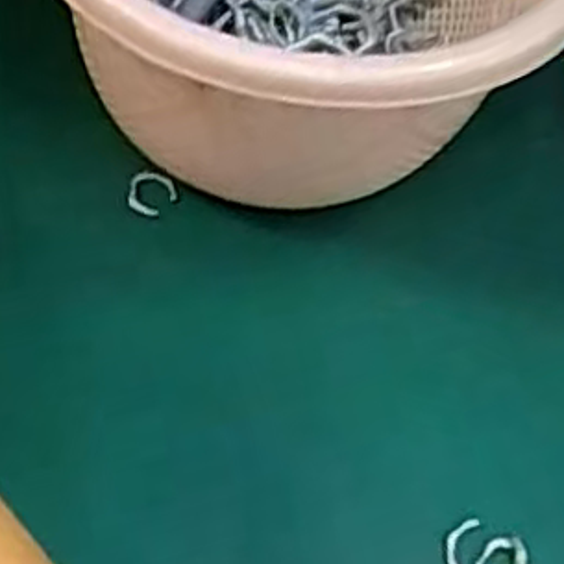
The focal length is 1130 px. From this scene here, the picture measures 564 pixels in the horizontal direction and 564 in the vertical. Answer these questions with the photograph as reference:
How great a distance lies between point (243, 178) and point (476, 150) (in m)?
0.08

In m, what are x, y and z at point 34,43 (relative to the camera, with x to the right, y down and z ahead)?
(-0.076, -0.074, 0.342)

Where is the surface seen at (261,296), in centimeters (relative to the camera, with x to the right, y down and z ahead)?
(-0.6, 0.4, 31.4)

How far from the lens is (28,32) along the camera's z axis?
0.34 meters

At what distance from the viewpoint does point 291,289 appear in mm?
315

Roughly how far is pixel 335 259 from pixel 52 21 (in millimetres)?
115

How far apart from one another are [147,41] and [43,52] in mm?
107

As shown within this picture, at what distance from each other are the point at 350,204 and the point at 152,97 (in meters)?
0.07

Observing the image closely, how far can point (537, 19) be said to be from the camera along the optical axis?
0.26 metres

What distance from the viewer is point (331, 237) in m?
0.32

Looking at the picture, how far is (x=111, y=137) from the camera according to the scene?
0.33m

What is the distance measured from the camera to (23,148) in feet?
1.08

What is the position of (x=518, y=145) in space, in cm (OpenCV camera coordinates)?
(7.1, -4.1, 34.8)

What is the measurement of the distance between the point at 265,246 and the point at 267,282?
1.1 centimetres

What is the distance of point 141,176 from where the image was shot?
0.33m

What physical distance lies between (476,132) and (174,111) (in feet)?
0.34

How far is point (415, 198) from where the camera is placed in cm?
32.7

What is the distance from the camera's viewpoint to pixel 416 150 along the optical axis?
0.31 m
